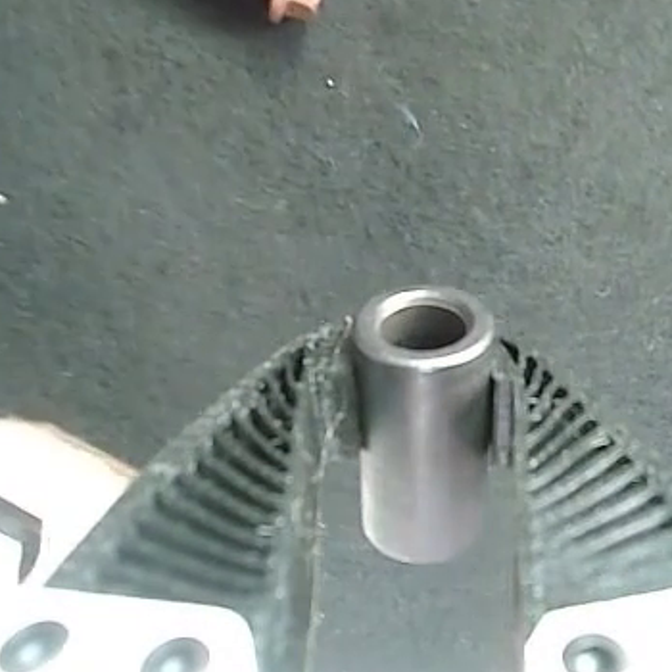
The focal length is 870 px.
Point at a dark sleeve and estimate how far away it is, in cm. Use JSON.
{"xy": [417, 442], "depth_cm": 11.9}
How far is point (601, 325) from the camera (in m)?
0.227
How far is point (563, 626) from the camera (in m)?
0.077
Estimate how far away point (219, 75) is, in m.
0.196
